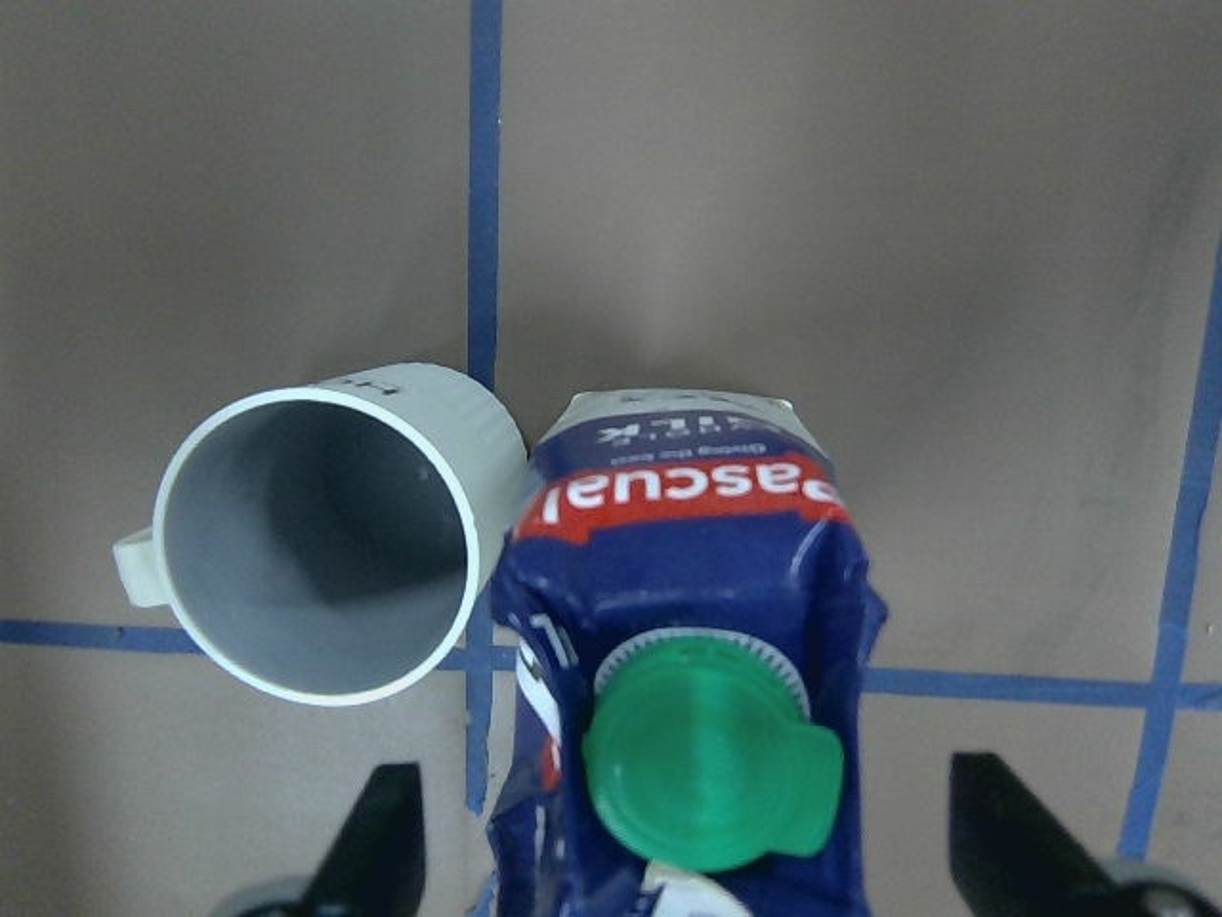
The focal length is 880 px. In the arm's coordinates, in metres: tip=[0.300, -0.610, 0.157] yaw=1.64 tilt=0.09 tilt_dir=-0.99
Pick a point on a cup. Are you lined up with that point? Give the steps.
Cup: pixel (319, 545)
Spot straight below the gripper: (682, 784)
Gap right in the image: about -0.122 m
Gap up in the image: about 0.011 m
Image right, in the arm's axes = (cos(yaw), sin(yaw)) = (cos(1.64), sin(1.64)) = (-0.069, 0.998)
Image up, in the arm's axes = (-sin(yaw), cos(yaw)) = (-0.998, -0.069)
Move = gap right * image right + gap up * image up = -0.122 * (-0.069, 0.998) + 0.011 * (-0.998, -0.069) = (-0.003, -0.123) m
Goal = tip + move = (0.300, -0.610) + (-0.003, -0.123) = (0.297, -0.733) m
Length of the move = sqrt((-0.003)^2 + (-0.123)^2) = 0.123 m
Lined up (within 0.02 m)? 0.123 >= 0.02, so no
